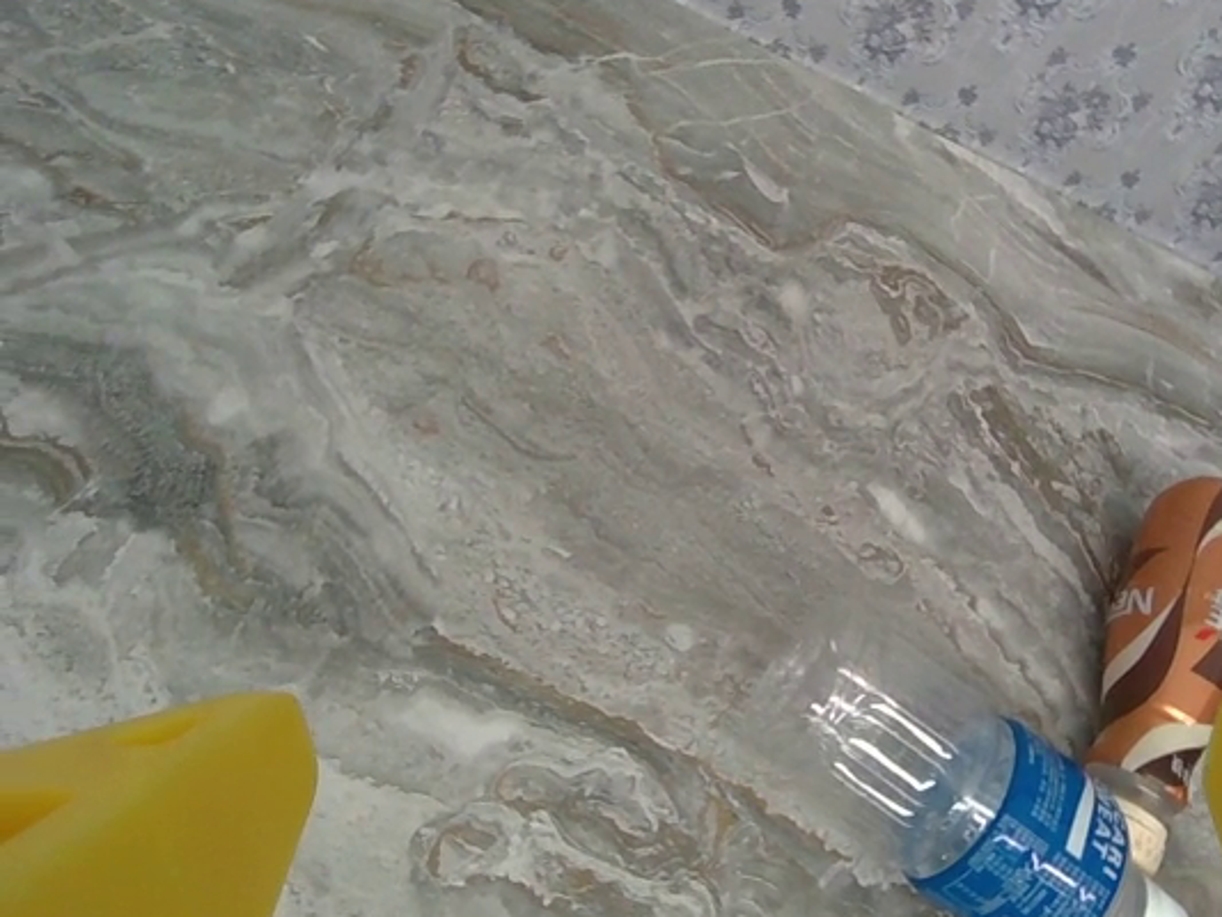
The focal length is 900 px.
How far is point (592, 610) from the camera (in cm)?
32.0
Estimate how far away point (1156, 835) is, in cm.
31.9
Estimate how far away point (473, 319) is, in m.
0.359
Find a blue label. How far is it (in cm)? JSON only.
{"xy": [1037, 881], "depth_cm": 27.0}
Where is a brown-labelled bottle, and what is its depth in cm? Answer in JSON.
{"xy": [1188, 610], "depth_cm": 35.2}
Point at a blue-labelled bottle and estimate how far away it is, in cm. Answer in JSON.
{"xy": [954, 796], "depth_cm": 27.2}
